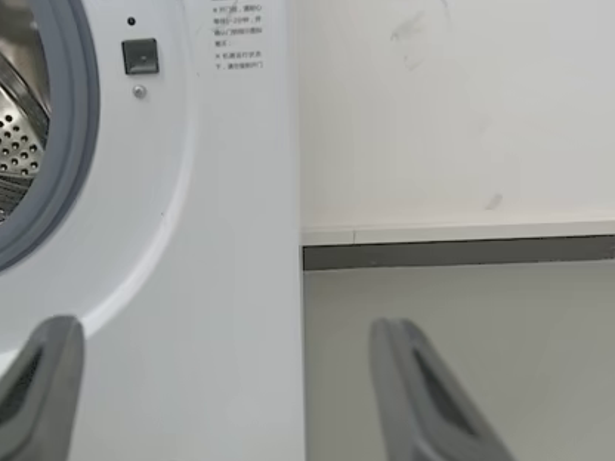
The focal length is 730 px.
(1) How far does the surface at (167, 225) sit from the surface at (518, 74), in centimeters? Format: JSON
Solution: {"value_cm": 71.8}
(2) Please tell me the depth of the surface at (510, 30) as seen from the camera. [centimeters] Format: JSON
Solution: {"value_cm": 105.6}
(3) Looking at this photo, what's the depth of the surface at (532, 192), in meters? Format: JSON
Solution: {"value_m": 1.156}
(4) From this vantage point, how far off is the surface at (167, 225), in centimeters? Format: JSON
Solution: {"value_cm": 51.2}
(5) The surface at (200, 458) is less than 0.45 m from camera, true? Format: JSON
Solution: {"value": false}
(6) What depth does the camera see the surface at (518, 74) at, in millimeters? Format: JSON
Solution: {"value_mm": 1080}
